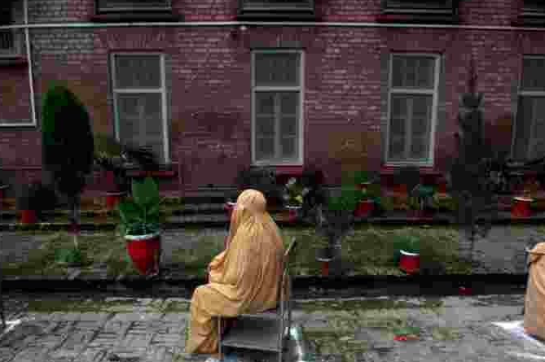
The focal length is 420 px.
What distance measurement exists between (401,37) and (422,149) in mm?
2500

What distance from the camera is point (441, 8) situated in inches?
366

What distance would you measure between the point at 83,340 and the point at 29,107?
6.36m

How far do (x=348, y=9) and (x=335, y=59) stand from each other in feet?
3.38

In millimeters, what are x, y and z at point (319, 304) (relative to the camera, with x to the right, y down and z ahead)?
(616, 1636, 5521)

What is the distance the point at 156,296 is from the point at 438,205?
5.92 m

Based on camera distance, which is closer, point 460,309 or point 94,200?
point 460,309

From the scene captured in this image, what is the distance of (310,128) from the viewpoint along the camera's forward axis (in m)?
9.32

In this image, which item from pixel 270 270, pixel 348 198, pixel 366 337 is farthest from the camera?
pixel 348 198

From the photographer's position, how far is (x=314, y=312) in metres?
5.27

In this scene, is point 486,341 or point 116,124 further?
point 116,124

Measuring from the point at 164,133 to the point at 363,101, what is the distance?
4.37 m

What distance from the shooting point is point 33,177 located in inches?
360

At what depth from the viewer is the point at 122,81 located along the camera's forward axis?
359 inches

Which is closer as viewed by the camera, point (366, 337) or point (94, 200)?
point (366, 337)

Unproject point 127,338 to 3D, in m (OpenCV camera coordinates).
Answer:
(-1.61, 1.75, 4.59)

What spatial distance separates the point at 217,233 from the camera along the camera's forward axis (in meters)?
8.10

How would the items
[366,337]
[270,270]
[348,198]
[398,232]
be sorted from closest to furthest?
[270,270] → [366,337] → [348,198] → [398,232]

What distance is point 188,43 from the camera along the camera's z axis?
8.91 metres

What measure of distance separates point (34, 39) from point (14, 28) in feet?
1.48

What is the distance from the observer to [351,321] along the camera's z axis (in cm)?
501

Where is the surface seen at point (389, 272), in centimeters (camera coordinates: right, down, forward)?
(171, 135, 617)

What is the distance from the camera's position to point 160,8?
8.83 meters
